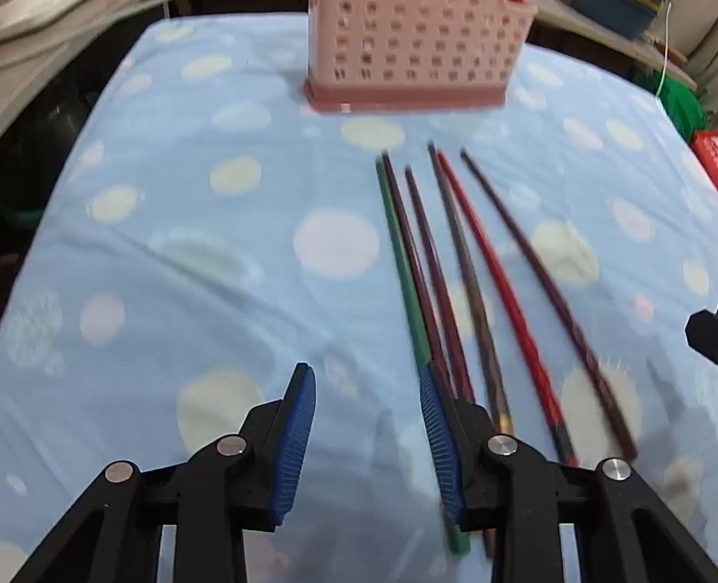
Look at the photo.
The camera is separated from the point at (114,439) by 148mm.
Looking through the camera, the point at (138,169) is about 236mm away.
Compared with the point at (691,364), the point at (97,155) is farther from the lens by 49mm.
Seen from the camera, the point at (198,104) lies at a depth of 279mm.
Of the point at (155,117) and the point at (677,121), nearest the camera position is the point at (155,117).
